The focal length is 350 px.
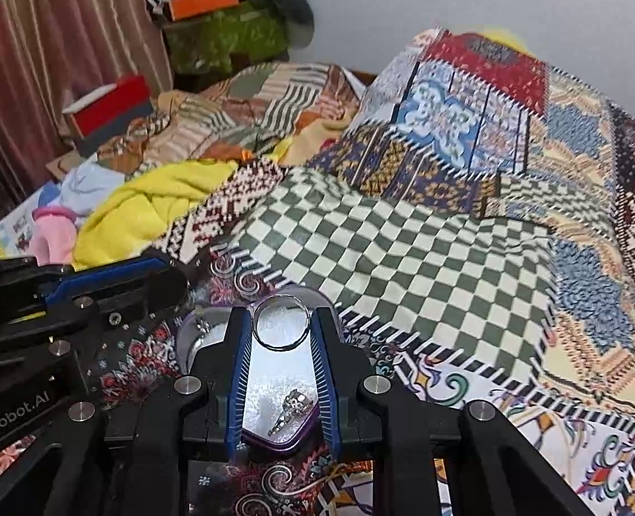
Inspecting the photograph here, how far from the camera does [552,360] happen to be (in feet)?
0.608

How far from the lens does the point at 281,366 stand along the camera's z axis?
195 millimetres

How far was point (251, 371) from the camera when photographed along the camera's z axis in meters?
0.193

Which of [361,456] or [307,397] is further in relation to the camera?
[307,397]

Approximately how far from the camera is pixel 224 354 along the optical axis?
9.3cm

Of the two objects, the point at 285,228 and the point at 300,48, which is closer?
the point at 285,228

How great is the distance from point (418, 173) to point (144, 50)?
1.550 metres

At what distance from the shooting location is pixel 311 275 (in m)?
0.254

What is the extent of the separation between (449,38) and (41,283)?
28.84 inches

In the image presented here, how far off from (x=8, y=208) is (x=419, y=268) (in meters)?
1.823

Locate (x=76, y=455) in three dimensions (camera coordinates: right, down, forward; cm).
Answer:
(-4.6, 4.2, 4.9)

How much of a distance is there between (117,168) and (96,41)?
43.82 inches

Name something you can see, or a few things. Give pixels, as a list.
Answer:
- ring (280, 325)

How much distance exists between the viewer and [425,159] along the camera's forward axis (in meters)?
0.431

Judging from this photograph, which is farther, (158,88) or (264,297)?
(158,88)

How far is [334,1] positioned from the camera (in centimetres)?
122.6

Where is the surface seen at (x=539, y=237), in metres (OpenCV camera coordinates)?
(0.214, -0.015, 0.282)

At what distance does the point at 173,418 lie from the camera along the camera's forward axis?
0.066 m
